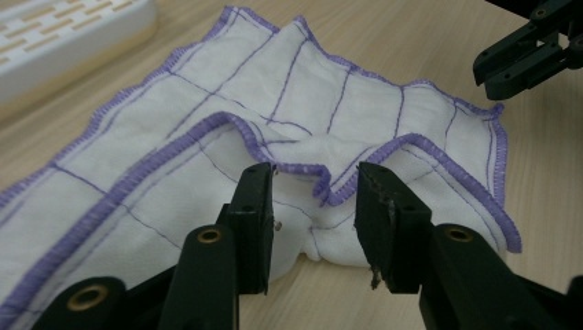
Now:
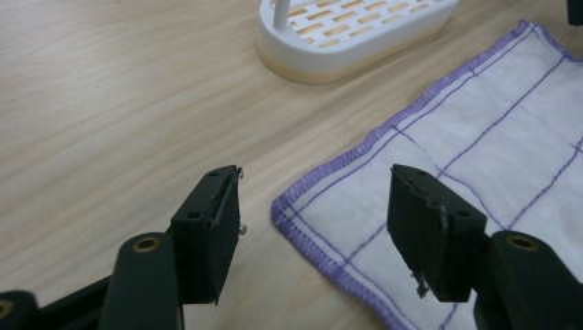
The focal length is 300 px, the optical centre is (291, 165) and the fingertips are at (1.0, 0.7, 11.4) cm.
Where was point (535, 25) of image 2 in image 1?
[239, 8]
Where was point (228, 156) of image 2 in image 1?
out of view
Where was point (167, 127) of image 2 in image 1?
out of view
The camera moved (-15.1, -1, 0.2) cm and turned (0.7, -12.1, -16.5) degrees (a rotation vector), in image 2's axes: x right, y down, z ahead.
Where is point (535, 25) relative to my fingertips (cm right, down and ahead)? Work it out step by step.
Match in image 1: (239, 8)
Lens distortion: small
Corrected for the turn = (239, 8) rotated by (-0.7, 12.1, 16.5) degrees = (348, 13)
Parallax in x = 348 - 535 = -187 px
Pixels from centre = 348 - 291 = 57 px
Depth = (focal length * move right - pixels from centre * move ahead) / parallax = (300 * (-15.1) - 57 * 0.2) / (-187) = (-4530 - 11.4) / (-187) = -4541.4 / (-187) = 24.3 cm
Right of the camera ~ 20.0 cm
Down from the camera ~ -11.5 cm
From the fingertips = (right, down, depth) - fingertips = (20.0, -11.5, 24.3) - (1.0, 0.7, 11.4) = (19.0, -12.2, 12.9) cm
Between the fingers? no
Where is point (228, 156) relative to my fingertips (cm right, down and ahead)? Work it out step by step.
Match in image 1: out of view, so can't triangulate
Depth ~ 15.4 cm
Right of the camera = (x - centre x) * depth / focal length = (228 - 291) * 15.4 / 300 = -3.2 cm
Down from the camera = (y - centre y) * depth / focal length = (156 - 165) * 15.4 / 300 = -0.5 cm
From the fingertips = (right, down, depth) - fingertips = (-3.2, -0.5, 15.4) - (1.0, 0.7, 11.4) = (-4.2, -1.2, 4.0) cm
Between the fingers? no
